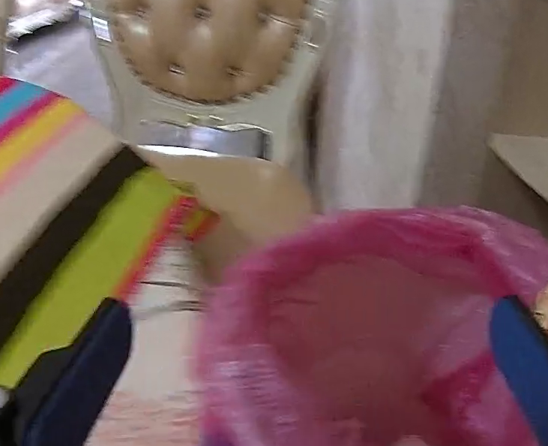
1. Estimate depth: point (200,427). A rough figure will do.
17 centimetres.
2. Find the pink bag and give the pixel.
(314,276)
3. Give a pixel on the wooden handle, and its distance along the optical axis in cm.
Wooden handle not found.
